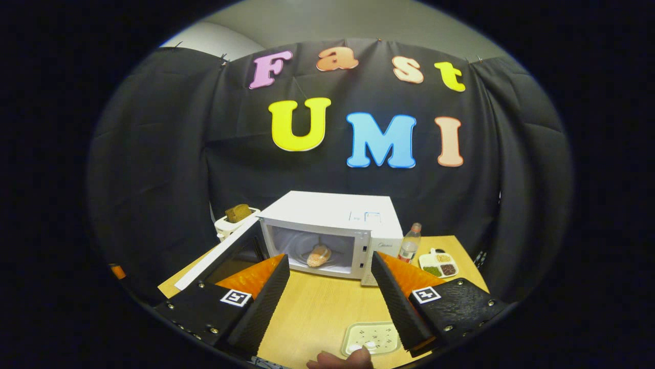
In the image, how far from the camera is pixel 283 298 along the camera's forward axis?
36.2cm

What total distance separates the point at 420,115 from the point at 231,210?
3.358 ft

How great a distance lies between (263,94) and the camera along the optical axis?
713 millimetres

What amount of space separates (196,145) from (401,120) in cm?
119.9

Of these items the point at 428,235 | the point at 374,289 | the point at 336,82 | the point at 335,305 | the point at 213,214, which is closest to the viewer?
the point at 335,305

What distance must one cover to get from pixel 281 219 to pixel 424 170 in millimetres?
700

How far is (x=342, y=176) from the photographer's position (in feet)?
2.565

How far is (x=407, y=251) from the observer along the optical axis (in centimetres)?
44.7

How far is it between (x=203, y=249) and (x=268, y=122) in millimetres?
1108

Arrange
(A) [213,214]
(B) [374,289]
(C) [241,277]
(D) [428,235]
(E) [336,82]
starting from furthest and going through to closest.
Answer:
(A) [213,214] > (D) [428,235] > (E) [336,82] > (B) [374,289] > (C) [241,277]

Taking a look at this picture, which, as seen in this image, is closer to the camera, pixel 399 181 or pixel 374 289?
pixel 374 289

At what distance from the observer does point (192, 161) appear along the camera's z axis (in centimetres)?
76.1

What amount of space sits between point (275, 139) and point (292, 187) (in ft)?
0.971

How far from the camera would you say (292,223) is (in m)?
0.411

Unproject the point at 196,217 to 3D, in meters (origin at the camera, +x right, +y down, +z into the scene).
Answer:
(-0.897, 0.225, 0.835)

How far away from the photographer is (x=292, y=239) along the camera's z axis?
598mm

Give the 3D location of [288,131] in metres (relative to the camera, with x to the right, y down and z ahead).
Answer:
(-0.197, -0.318, 0.753)

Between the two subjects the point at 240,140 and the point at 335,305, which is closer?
the point at 335,305

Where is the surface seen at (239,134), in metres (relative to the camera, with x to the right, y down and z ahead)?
(-0.498, -0.344, 0.780)

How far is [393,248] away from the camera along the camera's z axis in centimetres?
34.4

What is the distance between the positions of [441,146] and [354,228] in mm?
686

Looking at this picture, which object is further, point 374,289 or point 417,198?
point 417,198

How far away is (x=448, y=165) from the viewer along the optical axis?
2.220 ft
